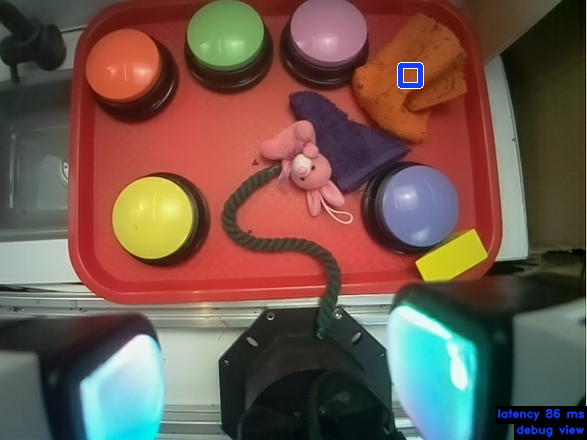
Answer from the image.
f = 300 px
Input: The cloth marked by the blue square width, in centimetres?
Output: 9.6
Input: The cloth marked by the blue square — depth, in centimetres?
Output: 25.3
